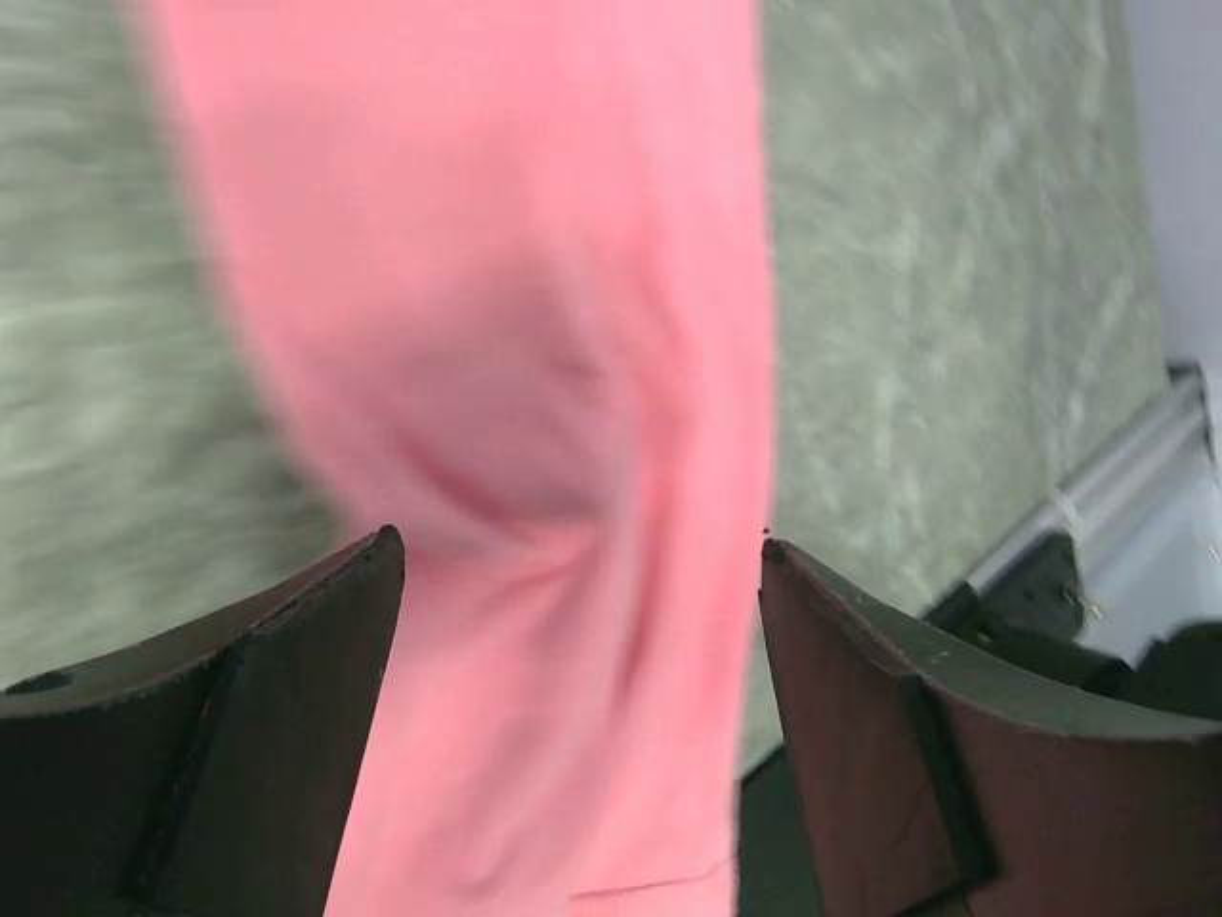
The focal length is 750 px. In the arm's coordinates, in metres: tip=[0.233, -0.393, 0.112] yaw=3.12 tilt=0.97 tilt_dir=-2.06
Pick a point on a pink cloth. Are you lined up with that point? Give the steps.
Pink cloth: pixel (482, 214)
Spot straight below the gripper: (424, 505)
Offset right in the picture ≈ 0.017 m
Offset up in the picture ≈ 0.089 m
Picture right, in the arm's axes = (cos(yaw), sin(yaw)) = (cos(3.12), sin(3.12)) = (-1.000, 0.022)
Picture up, in the arm's axes = (-sin(yaw), cos(yaw)) = (-0.022, -1.000)
Move = offset right · picture right + offset up · picture up = 0.017 · (-1.000, 0.022) + 0.089 · (-0.022, -1.000) = (-0.019, -0.089) m
Goal = tip + move = (0.233, -0.393) + (-0.019, -0.089) = (0.214, -0.482) m
Distance to move = √((-0.019)² + (-0.089)²) = 0.091 m
Lined up (within 0.02 m)? 0.091 ≥ 0.02, so no
